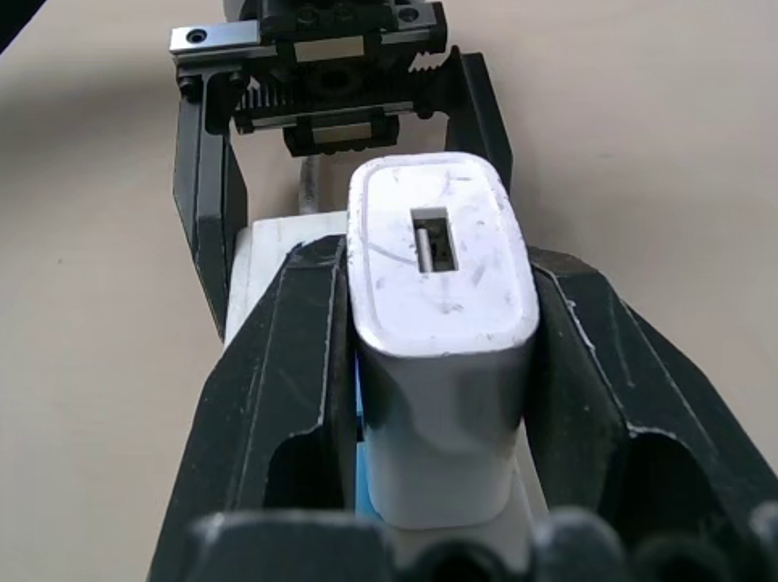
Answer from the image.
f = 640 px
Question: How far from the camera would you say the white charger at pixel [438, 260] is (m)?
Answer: 0.084 m

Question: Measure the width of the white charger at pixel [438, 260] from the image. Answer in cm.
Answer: 2.0 cm

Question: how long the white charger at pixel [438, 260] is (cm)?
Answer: 5.7 cm

